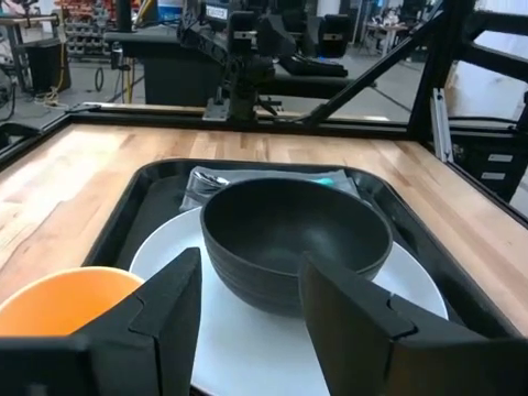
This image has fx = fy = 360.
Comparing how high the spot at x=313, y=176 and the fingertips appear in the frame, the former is higher.
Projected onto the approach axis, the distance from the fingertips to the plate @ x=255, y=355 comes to 11.7 centimetres.
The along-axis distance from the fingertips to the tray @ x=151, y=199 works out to 34.0 centimetres.
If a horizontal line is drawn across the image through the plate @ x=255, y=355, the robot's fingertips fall above it.
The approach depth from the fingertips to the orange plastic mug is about 7.4 centimetres.
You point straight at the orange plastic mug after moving 10.7 centimetres left and 7.3 centimetres down.
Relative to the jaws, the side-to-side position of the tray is 9.9 centimetres left.
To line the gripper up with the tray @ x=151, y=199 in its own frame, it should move 9.9 centimetres left and 10.1 centimetres down.
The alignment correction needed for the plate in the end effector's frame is 1.8 centimetres right and 14.7 centimetres down.
